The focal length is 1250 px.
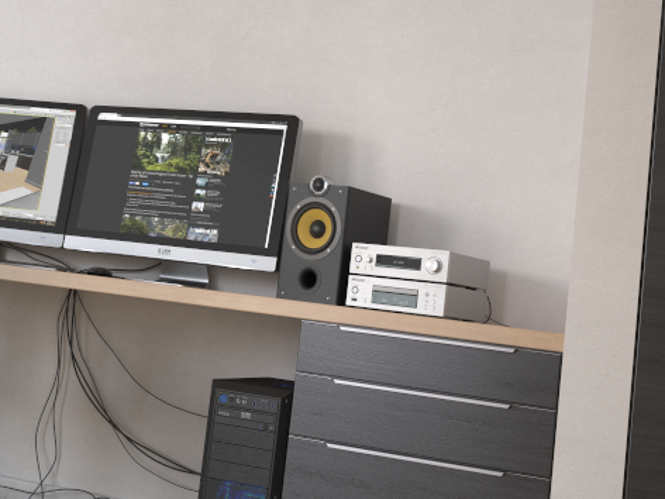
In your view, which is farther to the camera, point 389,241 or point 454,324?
point 389,241

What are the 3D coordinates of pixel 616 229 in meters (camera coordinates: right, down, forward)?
(0.64, -0.05, 2.92)

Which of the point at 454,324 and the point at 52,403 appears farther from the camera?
the point at 52,403

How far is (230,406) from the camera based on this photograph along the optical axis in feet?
11.0

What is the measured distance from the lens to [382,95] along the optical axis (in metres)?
3.72

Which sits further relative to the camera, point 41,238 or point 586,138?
point 41,238

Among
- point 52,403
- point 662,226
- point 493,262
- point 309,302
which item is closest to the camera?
point 662,226

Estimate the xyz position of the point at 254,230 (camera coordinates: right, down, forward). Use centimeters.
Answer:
(-22, -5, 359)

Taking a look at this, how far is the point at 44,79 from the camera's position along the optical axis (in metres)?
4.03

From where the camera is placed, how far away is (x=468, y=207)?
3.62 metres

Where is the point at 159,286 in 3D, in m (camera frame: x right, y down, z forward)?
(-0.44, 0.10, 3.21)

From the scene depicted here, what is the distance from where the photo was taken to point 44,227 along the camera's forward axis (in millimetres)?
3821

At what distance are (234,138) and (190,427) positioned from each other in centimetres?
88

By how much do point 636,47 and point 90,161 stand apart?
171 cm

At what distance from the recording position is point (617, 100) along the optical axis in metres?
2.94

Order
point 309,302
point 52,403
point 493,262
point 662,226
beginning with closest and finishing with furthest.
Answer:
point 662,226
point 309,302
point 493,262
point 52,403

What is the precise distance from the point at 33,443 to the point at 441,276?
4.90ft

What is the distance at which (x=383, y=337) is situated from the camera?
3048 mm

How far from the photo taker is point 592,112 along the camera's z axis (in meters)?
2.95

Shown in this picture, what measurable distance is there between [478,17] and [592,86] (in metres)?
0.78

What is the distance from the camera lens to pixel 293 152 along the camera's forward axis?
142 inches

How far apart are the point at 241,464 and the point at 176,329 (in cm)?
78

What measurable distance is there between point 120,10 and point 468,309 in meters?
1.52
